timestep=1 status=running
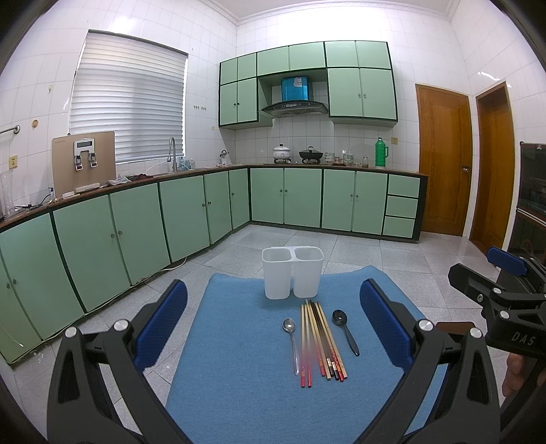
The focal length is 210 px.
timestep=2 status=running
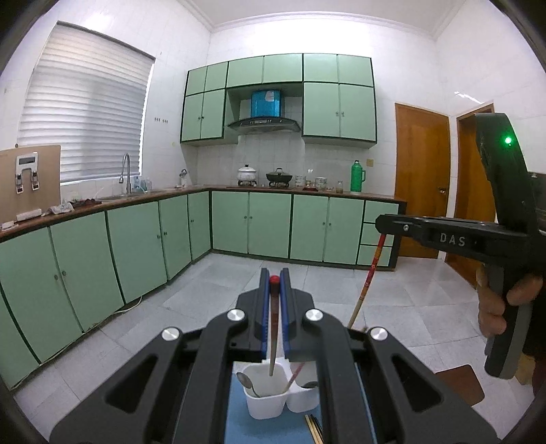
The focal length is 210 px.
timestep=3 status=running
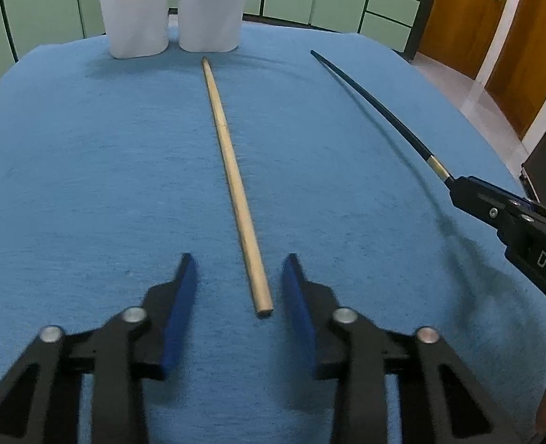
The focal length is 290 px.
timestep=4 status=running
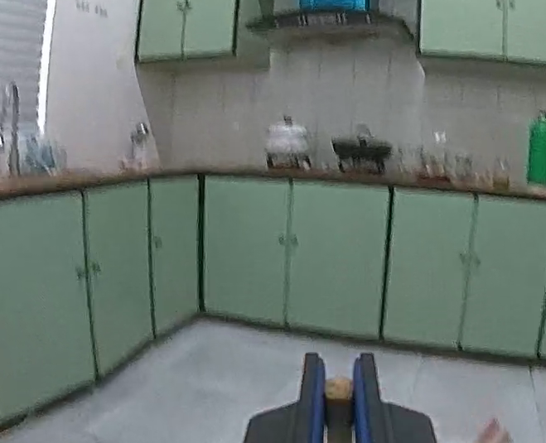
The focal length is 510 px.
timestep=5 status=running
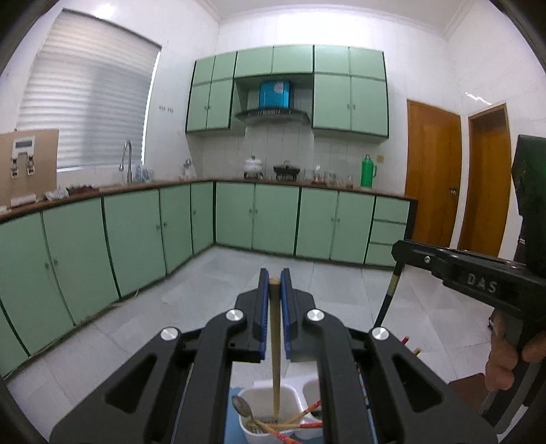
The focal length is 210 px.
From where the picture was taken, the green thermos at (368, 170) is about 1.8 m away.
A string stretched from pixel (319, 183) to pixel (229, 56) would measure 1.9 m.
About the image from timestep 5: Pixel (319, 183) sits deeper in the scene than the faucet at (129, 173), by 0.6 m.
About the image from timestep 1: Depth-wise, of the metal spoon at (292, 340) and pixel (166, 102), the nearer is the metal spoon at (292, 340).
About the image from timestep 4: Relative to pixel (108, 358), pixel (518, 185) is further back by 0.3 m.
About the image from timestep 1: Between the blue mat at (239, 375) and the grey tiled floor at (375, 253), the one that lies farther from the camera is the grey tiled floor.
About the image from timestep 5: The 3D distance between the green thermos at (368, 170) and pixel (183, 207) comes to 1.7 m.
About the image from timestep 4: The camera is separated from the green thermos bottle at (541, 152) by 1.9 m.
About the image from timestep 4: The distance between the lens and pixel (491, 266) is 2.0 m.
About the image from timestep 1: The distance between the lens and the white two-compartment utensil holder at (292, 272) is 0.5 m.
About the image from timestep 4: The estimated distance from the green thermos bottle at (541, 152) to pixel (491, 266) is 0.5 m.
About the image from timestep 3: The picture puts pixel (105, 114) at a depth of 0.2 m.
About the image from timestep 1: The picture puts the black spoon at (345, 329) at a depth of 0.4 m.
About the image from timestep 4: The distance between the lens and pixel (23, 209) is 1.5 m.
